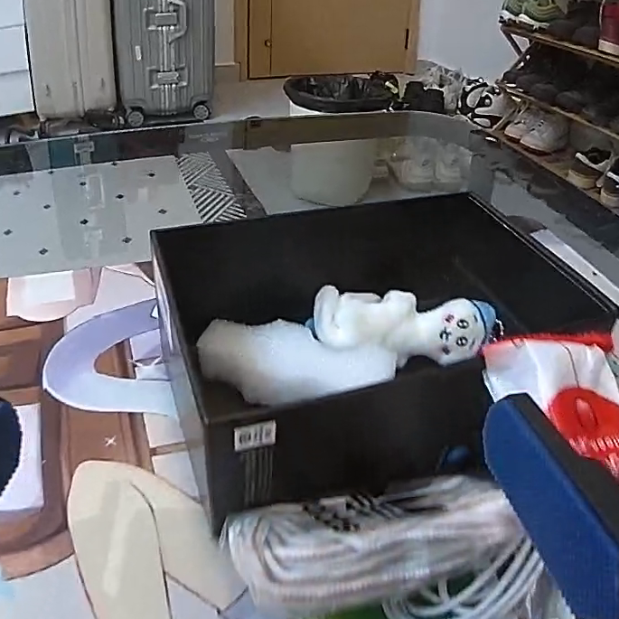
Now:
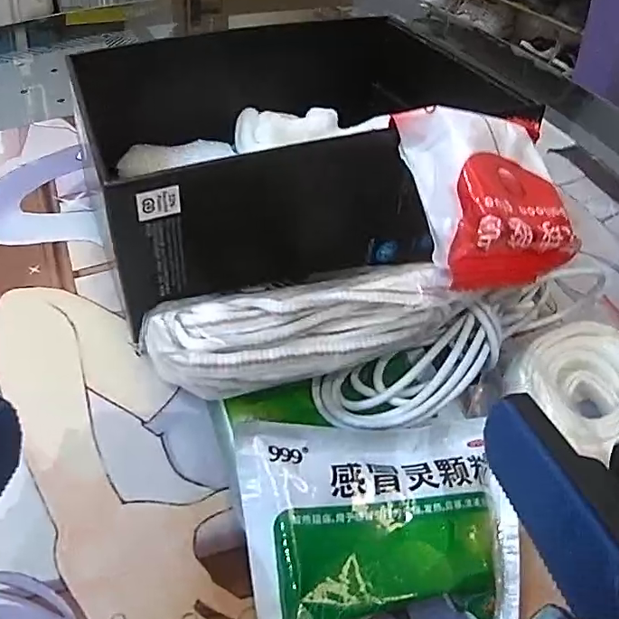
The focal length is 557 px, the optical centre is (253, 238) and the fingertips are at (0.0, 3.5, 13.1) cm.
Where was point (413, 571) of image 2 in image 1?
out of view
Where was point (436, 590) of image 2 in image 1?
out of view
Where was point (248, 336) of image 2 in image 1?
[334, 570]
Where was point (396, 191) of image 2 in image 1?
[474, 411]
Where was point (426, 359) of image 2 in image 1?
[491, 569]
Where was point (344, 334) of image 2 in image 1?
[420, 562]
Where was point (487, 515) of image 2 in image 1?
out of view
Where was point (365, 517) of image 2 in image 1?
out of view
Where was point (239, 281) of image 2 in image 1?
[319, 490]
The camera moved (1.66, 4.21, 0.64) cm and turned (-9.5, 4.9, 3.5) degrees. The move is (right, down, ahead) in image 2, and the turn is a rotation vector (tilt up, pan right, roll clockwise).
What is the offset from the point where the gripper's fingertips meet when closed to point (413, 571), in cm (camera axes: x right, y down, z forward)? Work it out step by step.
Same point in image 1: out of view, so can't triangulate
Depth by eye: about 11.5 cm
Right of the camera: about 3.9 cm
Down from the camera: about 8.2 cm
From the fingertips = (right, down, depth) - fingertips = (3.9, 8.2, 11.5) - (0.0, 3.5, 13.1) = (3.9, 4.7, -1.6) cm
Would the fingertips close on that exact spot? no
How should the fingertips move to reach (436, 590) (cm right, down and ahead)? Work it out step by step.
Same point in image 1: out of view, so can't triangulate
Depth by eye: about 11.1 cm
Right of the camera: about 4.5 cm
Down from the camera: about 8.6 cm
From the fingertips = (right, down, depth) - fingertips = (4.5, 8.6, 11.1) - (0.0, 3.5, 13.1) = (4.5, 5.1, -2.0) cm
Would the fingertips close on that exact spot? no
